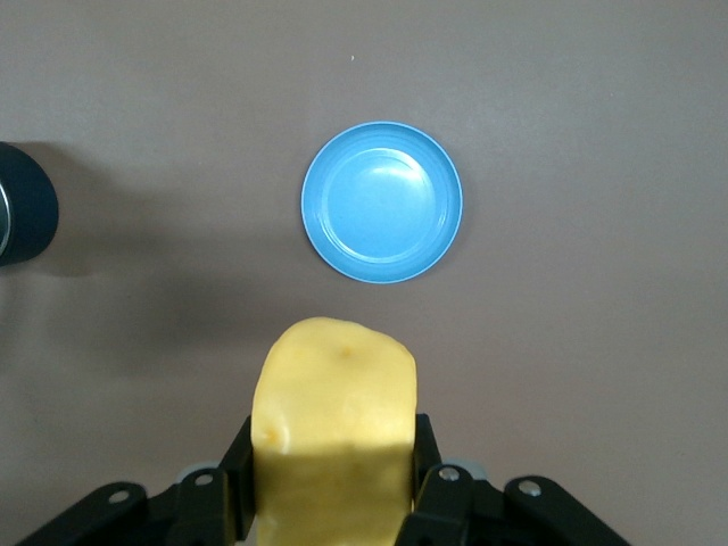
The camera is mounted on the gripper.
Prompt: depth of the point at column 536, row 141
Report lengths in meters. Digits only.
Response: 0.540

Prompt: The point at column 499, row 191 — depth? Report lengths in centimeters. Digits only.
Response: 55.4

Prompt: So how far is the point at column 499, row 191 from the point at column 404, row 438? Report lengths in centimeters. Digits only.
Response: 47.7

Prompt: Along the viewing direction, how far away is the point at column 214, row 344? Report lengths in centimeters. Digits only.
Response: 60.9

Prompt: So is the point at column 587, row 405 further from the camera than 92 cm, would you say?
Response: no

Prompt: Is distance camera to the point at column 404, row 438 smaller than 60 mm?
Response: no

